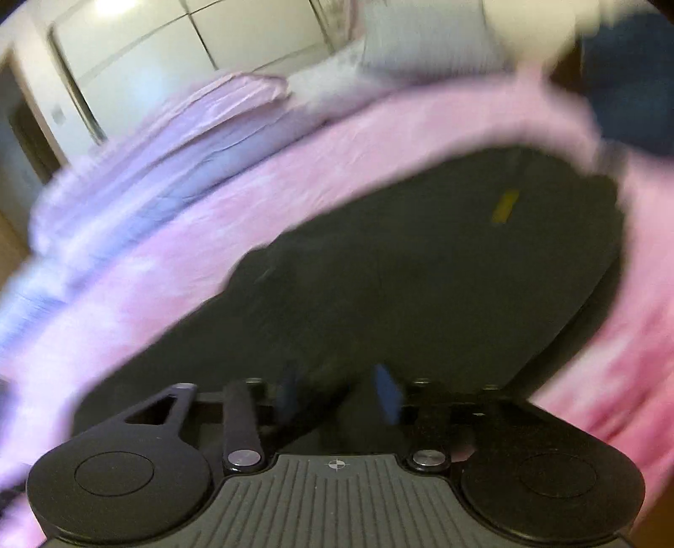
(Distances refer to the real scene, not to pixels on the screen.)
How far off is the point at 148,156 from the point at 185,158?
8.8cm

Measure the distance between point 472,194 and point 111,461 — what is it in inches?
10.65

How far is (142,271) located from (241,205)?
227mm

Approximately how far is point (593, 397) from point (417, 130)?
508 mm

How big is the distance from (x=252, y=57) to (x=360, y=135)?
1899mm

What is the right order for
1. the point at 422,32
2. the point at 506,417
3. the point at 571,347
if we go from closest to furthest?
the point at 506,417, the point at 571,347, the point at 422,32

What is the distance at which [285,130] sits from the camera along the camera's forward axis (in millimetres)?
637

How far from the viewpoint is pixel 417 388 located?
96 mm

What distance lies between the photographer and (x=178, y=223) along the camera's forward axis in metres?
0.61

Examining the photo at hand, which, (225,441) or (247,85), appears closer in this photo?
(225,441)

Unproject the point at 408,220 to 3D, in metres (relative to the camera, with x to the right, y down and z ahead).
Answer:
(0.059, -0.060, 0.241)

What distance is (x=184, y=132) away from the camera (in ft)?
1.81

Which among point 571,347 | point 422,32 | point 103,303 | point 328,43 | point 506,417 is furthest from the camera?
point 328,43

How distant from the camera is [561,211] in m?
0.18

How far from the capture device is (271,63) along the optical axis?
69.70 inches

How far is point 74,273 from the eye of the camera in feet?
1.88

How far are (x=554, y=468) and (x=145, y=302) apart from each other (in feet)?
1.67

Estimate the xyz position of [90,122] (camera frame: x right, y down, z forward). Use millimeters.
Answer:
(-1737, -1245, 1498)

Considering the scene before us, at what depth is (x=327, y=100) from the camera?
2.123 ft

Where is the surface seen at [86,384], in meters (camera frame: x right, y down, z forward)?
(-0.357, 0.127, 0.340)

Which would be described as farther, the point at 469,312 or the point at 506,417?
the point at 469,312

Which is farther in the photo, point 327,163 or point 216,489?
point 327,163

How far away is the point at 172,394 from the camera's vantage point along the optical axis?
81mm
